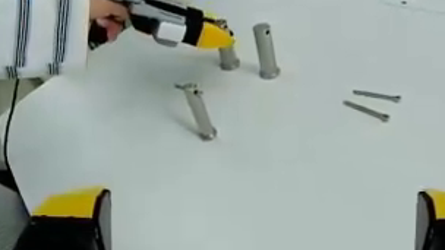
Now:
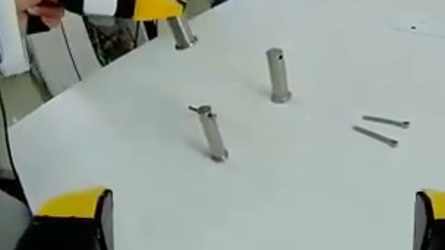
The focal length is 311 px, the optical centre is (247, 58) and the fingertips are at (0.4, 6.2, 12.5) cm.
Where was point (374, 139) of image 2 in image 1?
[365, 114]
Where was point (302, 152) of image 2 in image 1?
[291, 129]
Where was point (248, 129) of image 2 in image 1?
[236, 106]
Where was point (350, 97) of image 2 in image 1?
[340, 72]
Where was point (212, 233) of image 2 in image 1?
[203, 214]
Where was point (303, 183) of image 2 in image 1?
[293, 160]
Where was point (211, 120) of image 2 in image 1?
[197, 97]
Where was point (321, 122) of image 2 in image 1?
[311, 97]
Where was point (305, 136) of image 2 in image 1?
[294, 112]
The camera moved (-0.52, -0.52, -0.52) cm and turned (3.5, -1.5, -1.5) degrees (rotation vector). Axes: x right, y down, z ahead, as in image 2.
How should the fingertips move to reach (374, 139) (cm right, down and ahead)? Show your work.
In image 1: (365, 114)
Lens distortion: too large to triangulate
Depth by eye ≈ 28.8 cm
Right of the camera ≈ 12.8 cm
Down from the camera ≈ 8.2 cm
From the fingertips = (right, down, depth) - fingertips = (12.8, 8.2, 28.8) - (0.4, 6.2, 12.5) = (12.4, 2.0, 16.3) cm
Is that point where the fingertips would close? no
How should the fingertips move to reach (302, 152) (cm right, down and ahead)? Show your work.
In image 1: (291, 129)
Lens distortion: small
With the camera's turn undone = (291, 129) rotated by (-3.5, 1.5, 1.5) degrees = (298, 151)
Parallax in x = 298 - 302 = -4 px, too small to triangulate
Depth by eye ≈ 29.4 cm
Right of the camera ≈ 5.4 cm
Down from the camera ≈ 9.3 cm
From the fingertips = (right, down, depth) - fingertips = (5.4, 9.3, 29.4) - (0.4, 6.2, 12.5) = (5.0, 3.1, 16.9) cm
Is that point where the fingertips would close? no
